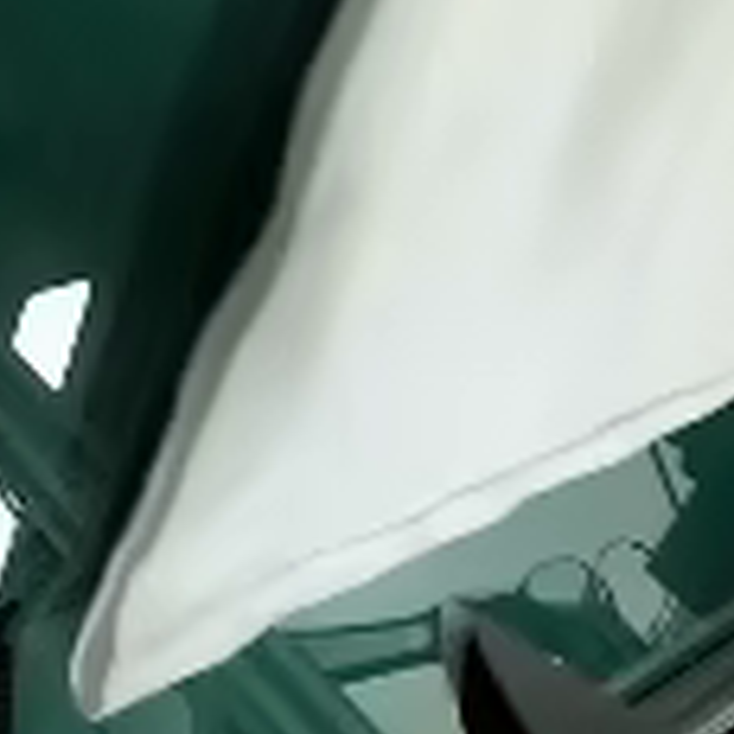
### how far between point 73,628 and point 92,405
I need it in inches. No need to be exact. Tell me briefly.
As the crow flies, point 73,628 to point 92,405 is 2 in.

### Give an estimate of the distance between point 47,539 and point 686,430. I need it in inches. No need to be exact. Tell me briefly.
The distance separating point 47,539 and point 686,430 is roughly 8 in.

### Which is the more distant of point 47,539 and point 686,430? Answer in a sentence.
Between point 686,430 and point 47,539, the one that lies farther from the camera is point 686,430.

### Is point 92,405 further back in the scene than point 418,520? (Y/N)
N

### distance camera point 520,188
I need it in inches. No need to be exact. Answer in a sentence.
From the look of it, point 520,188 is 10 in from the camera.

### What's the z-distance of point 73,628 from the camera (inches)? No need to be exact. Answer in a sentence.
The estimated depth of point 73,628 from the camera is 9 in.

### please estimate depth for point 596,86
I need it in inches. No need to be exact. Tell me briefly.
The depth of point 596,86 is 9 in.

